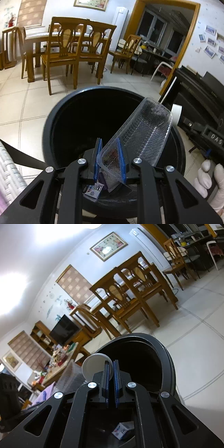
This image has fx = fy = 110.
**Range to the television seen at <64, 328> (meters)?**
3.43 m

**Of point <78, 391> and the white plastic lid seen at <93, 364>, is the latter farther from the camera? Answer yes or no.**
Yes

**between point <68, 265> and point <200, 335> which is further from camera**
Point <68, 265>

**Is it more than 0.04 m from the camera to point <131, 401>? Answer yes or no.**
Yes

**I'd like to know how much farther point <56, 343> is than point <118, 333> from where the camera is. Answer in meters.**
1.73 m

